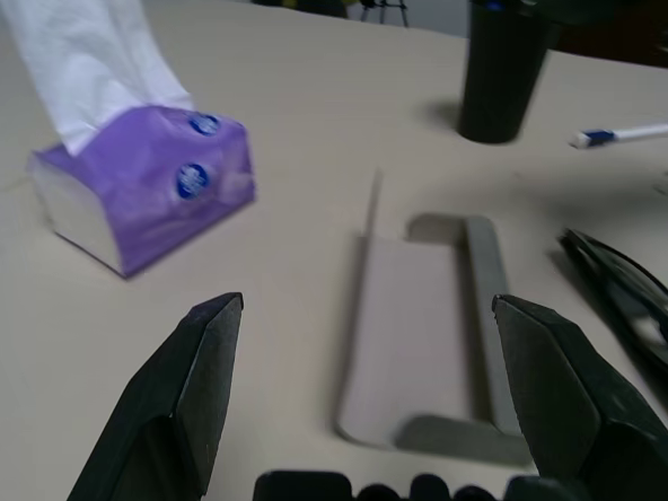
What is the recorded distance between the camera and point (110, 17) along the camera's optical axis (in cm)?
26.8

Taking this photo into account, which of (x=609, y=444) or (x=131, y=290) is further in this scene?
(x=131, y=290)

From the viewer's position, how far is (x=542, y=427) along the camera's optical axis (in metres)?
0.091

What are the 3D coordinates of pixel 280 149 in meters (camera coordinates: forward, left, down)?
(0.417, 0.050, -0.094)

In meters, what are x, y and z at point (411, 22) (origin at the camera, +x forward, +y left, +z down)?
(2.347, -0.406, -1.201)

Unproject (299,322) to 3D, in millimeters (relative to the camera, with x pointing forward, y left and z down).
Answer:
(248, 19, 40)

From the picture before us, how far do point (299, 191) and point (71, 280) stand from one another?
0.573 feet

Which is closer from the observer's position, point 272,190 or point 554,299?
point 554,299

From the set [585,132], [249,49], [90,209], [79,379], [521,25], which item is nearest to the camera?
[79,379]

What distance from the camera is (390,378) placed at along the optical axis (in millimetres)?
216

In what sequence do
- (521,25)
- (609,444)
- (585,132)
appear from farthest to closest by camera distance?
(585,132)
(521,25)
(609,444)

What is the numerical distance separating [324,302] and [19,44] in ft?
0.714

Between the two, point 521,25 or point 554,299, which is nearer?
point 554,299

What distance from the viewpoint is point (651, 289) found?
26.4cm

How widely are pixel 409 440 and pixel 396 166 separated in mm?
255

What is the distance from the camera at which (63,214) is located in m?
0.285

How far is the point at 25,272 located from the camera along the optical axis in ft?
0.920

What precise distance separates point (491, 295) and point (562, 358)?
5.76 inches

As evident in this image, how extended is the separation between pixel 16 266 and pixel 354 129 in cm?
31.4

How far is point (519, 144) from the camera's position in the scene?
1.385 feet

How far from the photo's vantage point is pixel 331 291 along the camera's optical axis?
26.7cm

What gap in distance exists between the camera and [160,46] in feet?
2.338

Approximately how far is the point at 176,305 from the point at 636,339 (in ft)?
0.831
